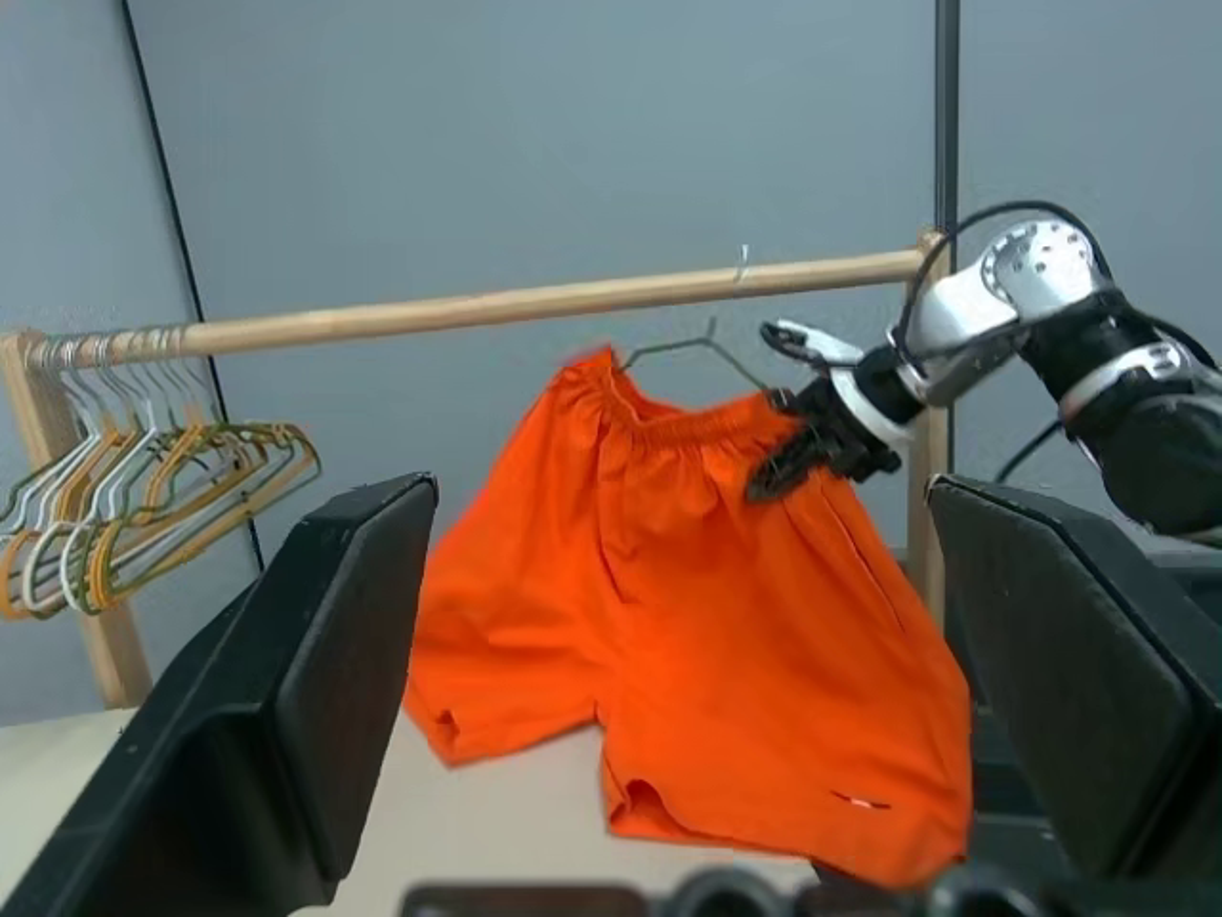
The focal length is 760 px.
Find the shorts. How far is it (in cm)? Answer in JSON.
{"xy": [707, 612], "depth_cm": 59.2}
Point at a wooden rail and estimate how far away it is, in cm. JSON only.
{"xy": [480, 308], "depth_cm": 67.6}
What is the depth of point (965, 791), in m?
0.461
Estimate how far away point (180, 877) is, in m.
0.057
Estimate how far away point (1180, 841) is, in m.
0.062
